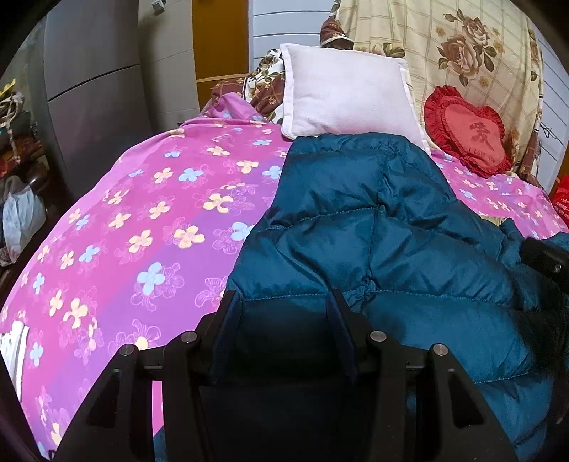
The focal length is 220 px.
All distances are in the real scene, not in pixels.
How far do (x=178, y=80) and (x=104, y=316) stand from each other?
4.453 ft

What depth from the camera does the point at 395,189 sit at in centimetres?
14.0

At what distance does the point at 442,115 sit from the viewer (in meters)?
0.540

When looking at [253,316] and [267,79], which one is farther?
[267,79]

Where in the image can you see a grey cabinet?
(92, 100)

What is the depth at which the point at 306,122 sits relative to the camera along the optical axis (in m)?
0.459

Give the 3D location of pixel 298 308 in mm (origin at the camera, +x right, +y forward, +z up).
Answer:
(8, 122, -41)

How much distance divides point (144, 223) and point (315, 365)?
288 mm

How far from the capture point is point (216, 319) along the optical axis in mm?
87

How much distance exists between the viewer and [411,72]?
497 mm

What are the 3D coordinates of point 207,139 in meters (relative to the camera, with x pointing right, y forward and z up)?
(-0.170, 0.425, 0.217)

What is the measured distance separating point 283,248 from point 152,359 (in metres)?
0.099

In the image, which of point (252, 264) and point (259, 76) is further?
point (259, 76)

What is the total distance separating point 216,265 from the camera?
22.0cm

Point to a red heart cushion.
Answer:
(466, 132)

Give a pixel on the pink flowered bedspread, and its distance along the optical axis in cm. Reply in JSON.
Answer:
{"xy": [142, 231], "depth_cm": 25.4}

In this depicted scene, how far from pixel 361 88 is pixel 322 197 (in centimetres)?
49.6

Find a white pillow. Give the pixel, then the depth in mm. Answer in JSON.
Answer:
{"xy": [349, 92], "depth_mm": 445}

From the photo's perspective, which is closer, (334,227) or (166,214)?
(334,227)

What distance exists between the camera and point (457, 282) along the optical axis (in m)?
0.110

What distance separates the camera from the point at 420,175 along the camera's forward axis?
14.1 centimetres
